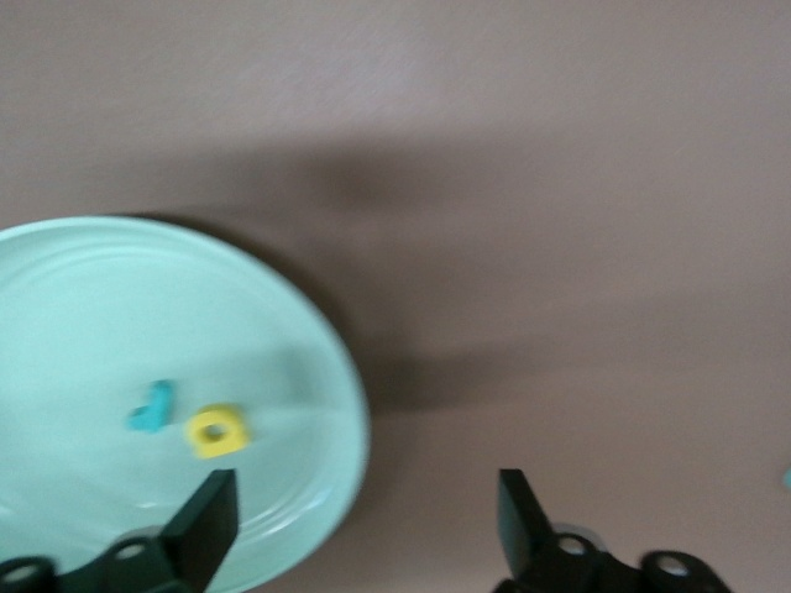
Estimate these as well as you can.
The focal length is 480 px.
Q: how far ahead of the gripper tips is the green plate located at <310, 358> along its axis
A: 53 millimeters
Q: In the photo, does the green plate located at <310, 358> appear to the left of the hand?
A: Yes
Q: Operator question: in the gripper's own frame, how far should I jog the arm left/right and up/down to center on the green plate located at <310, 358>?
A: 29 millimeters to the left, 32 millimeters up
